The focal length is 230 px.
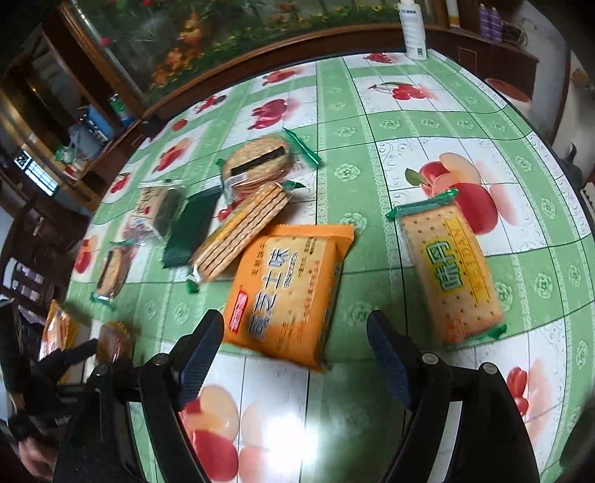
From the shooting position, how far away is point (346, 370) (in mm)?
121

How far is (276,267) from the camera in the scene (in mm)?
147

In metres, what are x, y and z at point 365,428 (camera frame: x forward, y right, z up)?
(0.099, 0.041, -0.103)

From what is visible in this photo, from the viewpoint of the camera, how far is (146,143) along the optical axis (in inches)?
19.23

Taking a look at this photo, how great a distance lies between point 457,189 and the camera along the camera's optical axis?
0.148 m

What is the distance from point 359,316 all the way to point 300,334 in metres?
0.039

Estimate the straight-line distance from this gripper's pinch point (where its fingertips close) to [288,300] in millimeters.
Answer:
10

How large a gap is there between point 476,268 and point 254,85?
1.649 ft

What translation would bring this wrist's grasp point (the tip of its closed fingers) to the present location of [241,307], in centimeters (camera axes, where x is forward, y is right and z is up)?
(1.3, -3.5, 0.0)

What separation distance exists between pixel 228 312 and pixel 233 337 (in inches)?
0.68

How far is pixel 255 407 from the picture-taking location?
12.5 centimetres

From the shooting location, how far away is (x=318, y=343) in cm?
12.1

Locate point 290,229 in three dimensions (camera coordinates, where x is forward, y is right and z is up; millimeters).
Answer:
(161, -3, 15)

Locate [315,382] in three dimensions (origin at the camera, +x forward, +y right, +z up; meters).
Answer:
(0.123, 0.013, -0.080)

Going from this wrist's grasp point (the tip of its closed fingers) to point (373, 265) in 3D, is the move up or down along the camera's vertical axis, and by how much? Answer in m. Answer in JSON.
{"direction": "up", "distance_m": 0.027}

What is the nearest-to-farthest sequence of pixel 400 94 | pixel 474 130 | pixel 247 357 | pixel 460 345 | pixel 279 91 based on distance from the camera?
pixel 460 345
pixel 247 357
pixel 474 130
pixel 400 94
pixel 279 91

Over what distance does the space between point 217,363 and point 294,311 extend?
76 mm

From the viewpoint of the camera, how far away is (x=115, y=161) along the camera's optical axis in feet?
3.574

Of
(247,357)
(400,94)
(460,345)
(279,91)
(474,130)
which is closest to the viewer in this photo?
(460,345)

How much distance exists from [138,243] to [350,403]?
300 mm

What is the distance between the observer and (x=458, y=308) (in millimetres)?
97

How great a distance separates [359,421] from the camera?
10.3 cm

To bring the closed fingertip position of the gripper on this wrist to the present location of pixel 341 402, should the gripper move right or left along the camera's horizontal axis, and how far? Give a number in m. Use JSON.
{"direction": "right", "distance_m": 0.027}

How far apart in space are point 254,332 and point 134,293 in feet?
0.597

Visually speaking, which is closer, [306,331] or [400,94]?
[306,331]

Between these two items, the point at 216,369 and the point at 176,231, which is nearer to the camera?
the point at 216,369
